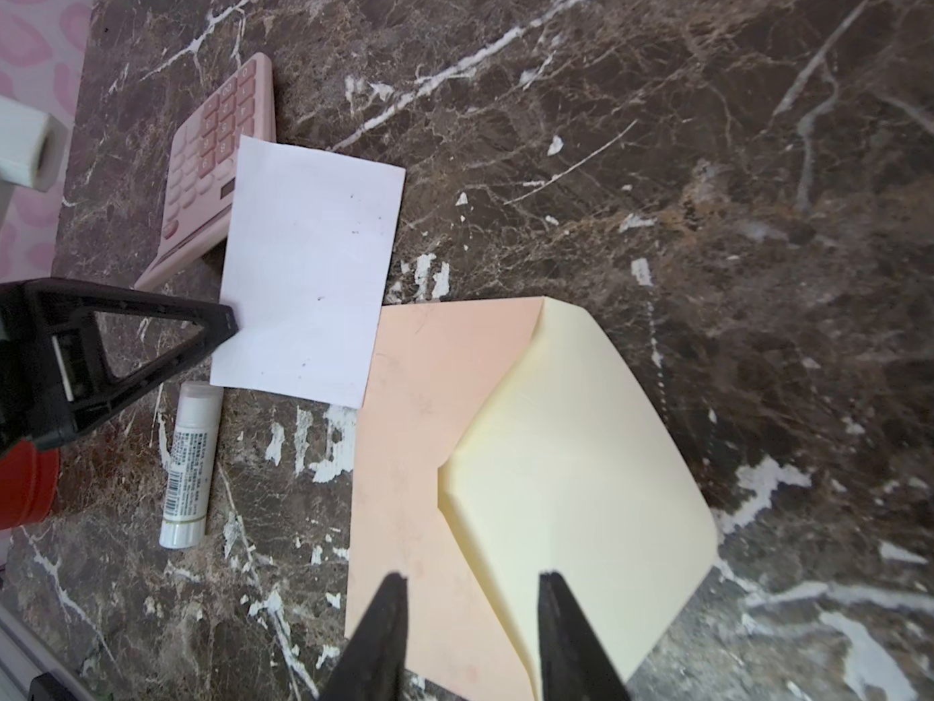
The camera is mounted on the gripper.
Q: In a nearest-first ordering of the pink calculator and the peach envelope by distance from the camera, would placing the peach envelope second be wrong or correct?
A: wrong
Q: Pulled directly away from the camera, would the pink calculator lead the way ahead of the peach envelope?
A: yes
Q: Scanning the image column by column from left to right, which do you reach first, the peach envelope or the pink calculator?
A: the pink calculator
Q: Would a hand coming straight in from the left edge of the frame pass the peach envelope's horizontal position before reaching the pink calculator's?
A: no
